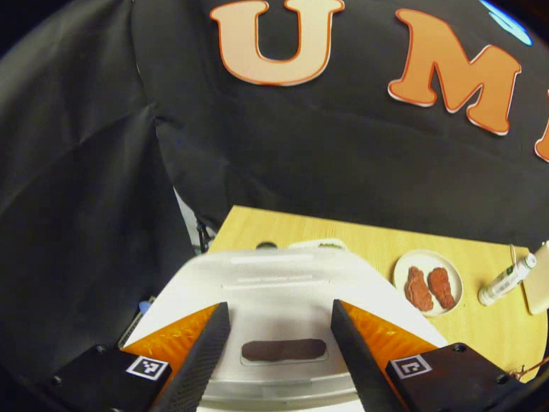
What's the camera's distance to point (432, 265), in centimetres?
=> Depth: 46.8 cm.
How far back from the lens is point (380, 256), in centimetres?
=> Looks like 52.1 cm.
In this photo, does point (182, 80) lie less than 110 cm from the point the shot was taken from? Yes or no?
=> Yes
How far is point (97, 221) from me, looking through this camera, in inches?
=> Somewhere near 19.8 in.
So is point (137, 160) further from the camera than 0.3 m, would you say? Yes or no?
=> Yes
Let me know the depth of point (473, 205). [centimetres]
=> It's roughly 46.8 cm from the lens.
